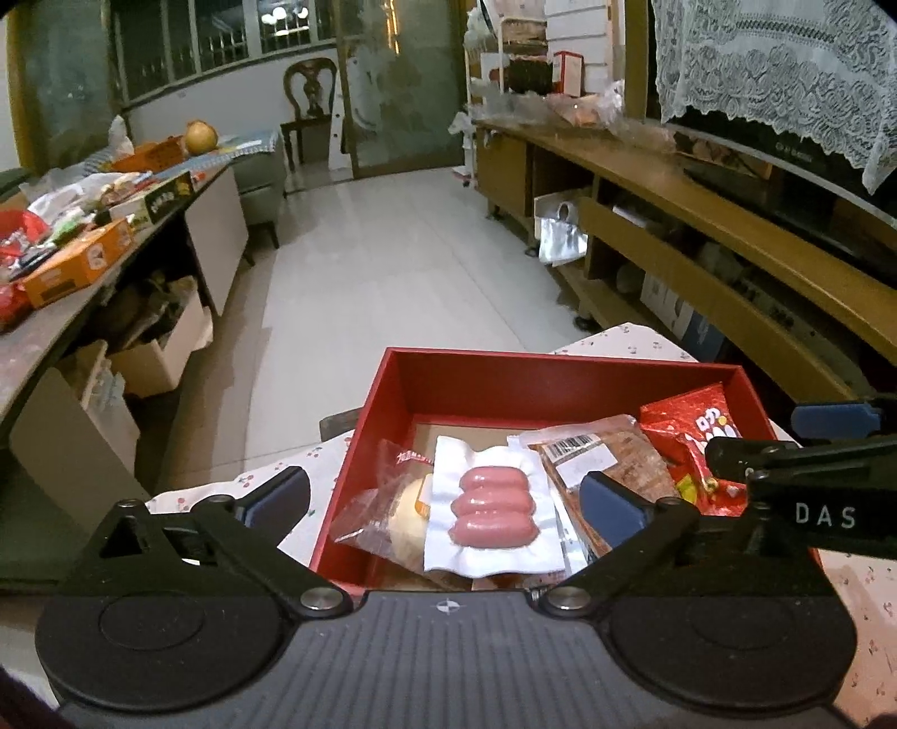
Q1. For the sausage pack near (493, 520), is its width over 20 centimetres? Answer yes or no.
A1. No

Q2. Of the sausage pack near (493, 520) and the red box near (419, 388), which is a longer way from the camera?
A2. red box

